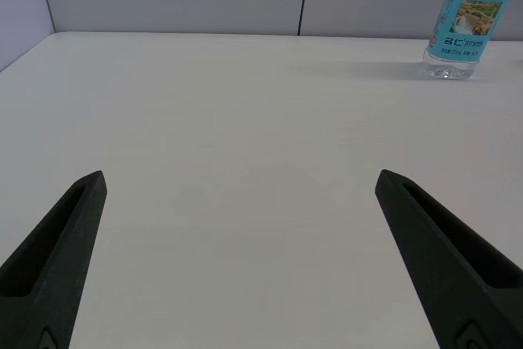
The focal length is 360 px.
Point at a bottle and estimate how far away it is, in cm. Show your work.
Pixel: (472, 10)
Opposite edges: (437, 18), (486, 41)
Size in the image = sqrt((486 - 437)^2 + (41 - 18)^2) = 54 px
True size: about 6.2 cm
Distance = focal length * true size / size in the image = 360 * 6.2 / 54 = 41.3 cm
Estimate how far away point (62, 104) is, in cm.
39.3
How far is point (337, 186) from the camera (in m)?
0.287
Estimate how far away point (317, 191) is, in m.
0.282
